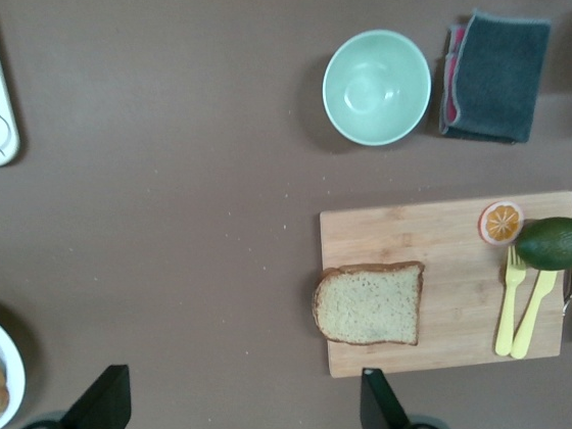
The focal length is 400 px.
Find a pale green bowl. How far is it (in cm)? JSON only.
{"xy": [378, 79], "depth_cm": 46.8}
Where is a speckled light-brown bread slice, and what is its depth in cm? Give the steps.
Position in the image: (367, 303)
Endpoints: (313, 303), (419, 303)
Apparent size = 419 - 313 = 106 px
Real size ≈ 14.0 cm
Depth = focal length × real size / apparent size = 400 × 14.0 / 106 = 52.8 cm
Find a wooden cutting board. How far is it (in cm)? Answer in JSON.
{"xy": [437, 234], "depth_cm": 51.6}
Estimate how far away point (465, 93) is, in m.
0.46
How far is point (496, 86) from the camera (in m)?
0.47
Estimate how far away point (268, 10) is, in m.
0.46
